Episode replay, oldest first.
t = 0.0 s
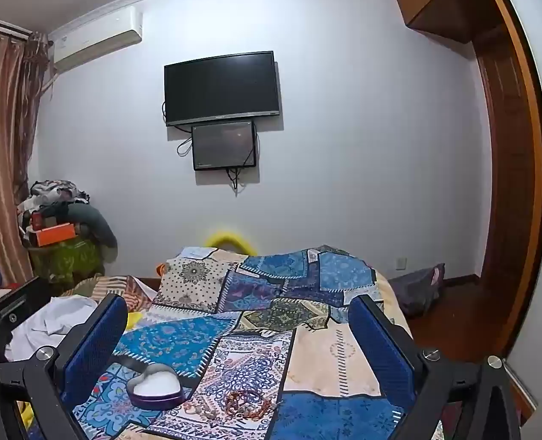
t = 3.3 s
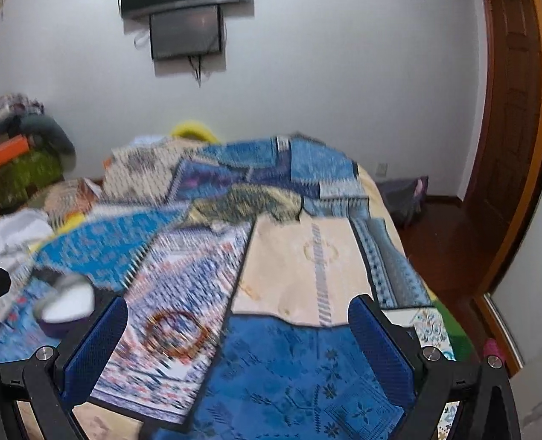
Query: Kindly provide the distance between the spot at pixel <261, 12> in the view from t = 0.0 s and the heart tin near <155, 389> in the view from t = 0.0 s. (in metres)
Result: About 2.1 metres
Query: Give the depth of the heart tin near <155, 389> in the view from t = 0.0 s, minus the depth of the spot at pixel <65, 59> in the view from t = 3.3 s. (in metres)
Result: -0.7 metres
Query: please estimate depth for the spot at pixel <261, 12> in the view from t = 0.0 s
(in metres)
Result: About 1.4 metres
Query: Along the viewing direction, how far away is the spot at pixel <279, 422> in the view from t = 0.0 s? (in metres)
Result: About 0.3 metres
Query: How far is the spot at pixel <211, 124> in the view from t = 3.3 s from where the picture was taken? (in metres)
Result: About 1.5 metres
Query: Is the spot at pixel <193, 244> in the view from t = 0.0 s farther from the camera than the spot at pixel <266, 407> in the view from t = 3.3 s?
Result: Yes
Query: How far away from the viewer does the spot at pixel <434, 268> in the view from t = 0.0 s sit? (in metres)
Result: About 1.5 metres
